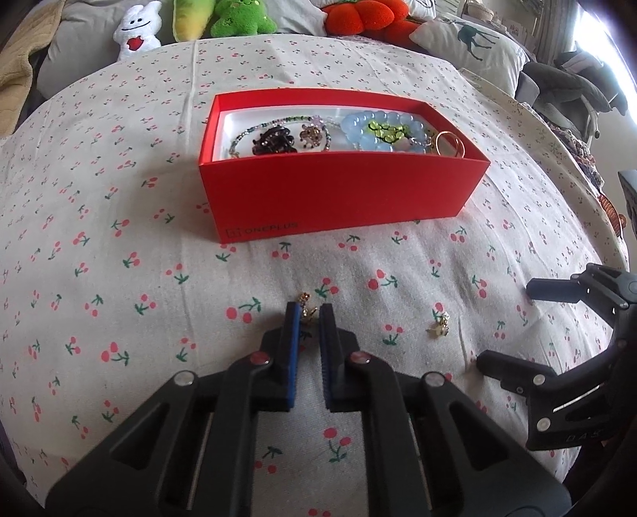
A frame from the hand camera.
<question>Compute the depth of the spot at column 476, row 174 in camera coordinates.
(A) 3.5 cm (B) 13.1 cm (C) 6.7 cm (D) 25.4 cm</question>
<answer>(B)</answer>
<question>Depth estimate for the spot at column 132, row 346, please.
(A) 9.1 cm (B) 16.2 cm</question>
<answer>(A)</answer>
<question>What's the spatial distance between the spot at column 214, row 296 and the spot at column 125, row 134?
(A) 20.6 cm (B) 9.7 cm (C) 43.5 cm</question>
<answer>(A)</answer>
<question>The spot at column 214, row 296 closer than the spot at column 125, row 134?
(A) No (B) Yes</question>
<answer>(B)</answer>
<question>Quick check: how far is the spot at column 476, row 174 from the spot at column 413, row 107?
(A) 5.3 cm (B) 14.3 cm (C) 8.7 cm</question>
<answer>(C)</answer>
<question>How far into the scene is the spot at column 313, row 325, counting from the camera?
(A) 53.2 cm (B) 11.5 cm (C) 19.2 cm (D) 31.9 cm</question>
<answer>(B)</answer>
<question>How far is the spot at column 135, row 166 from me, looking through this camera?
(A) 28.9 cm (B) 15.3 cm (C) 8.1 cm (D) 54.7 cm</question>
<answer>(B)</answer>
